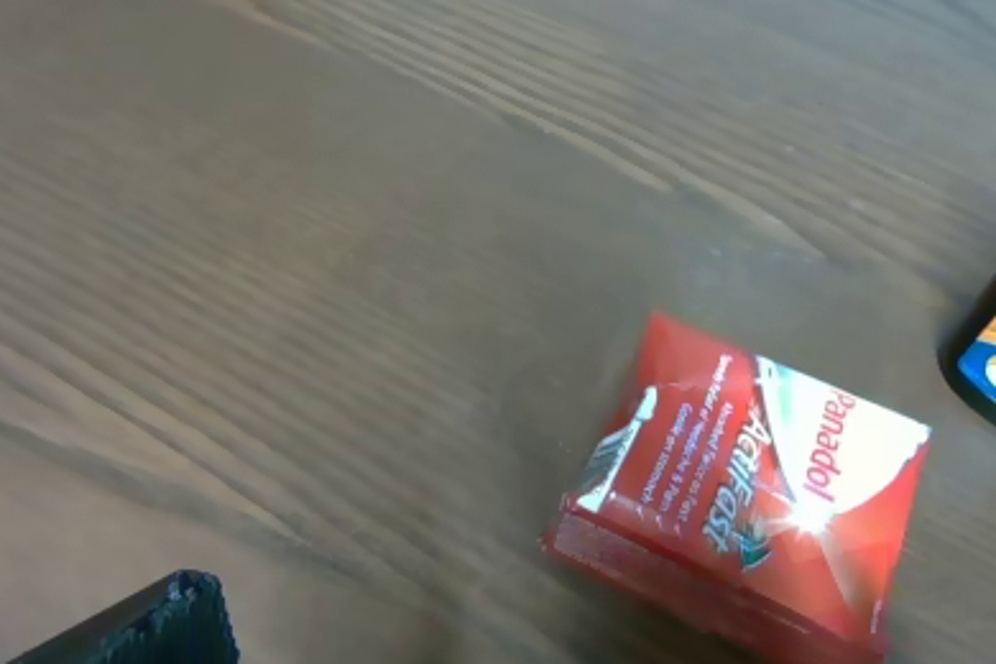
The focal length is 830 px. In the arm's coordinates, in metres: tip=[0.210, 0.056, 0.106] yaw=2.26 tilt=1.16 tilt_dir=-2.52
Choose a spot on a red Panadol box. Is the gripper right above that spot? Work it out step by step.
Red Panadol box: at (739, 494)
Spot straight below the gripper: below the image
Offset right in the image ~ 0.049 m
Offset up in the image ~ 0.064 m
Image right, in the arm's axes = (cos(yaw), sin(yaw)) = (cos(2.26), sin(2.26)) = (-0.636, 0.772)
Image up, in the arm's axes = (-sin(yaw), cos(yaw)) = (-0.772, -0.636)
Move = offset right * image right + offset up * image up = 0.049 * (-0.636, 0.772) + 0.064 * (-0.772, -0.636) = (-0.081, -0.003) m
Target = tip + move = (0.210, 0.056) + (-0.081, -0.003) = (0.129, 0.053) m
Distance to move = sqrt((-0.081)**2 + (-0.003)**2) = 0.081 m
Lined up (within 0.02 m)? 0.081 >= 0.02, so no
